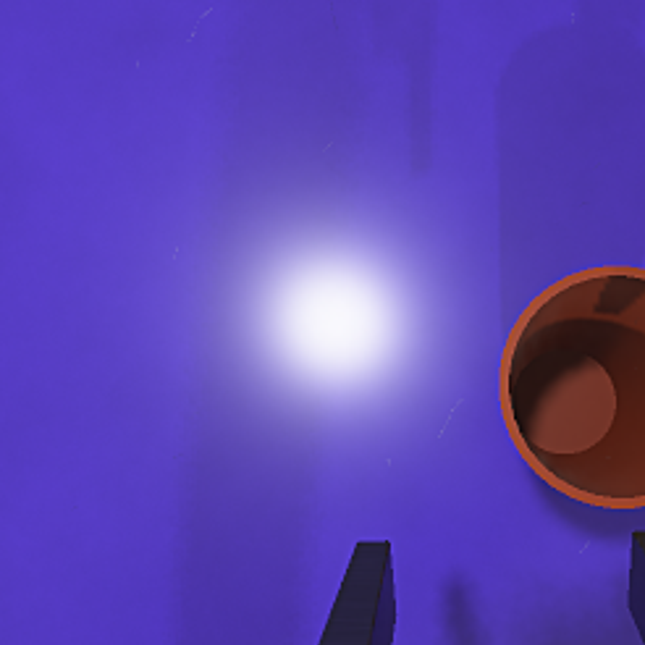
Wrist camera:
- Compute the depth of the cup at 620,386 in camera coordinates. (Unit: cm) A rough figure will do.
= 22
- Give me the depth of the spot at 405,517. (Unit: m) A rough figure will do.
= 0.23
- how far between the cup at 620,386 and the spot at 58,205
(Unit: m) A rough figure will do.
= 0.25
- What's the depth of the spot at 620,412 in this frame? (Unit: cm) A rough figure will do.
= 22
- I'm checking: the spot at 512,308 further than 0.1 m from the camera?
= Yes.
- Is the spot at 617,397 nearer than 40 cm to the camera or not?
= Yes.
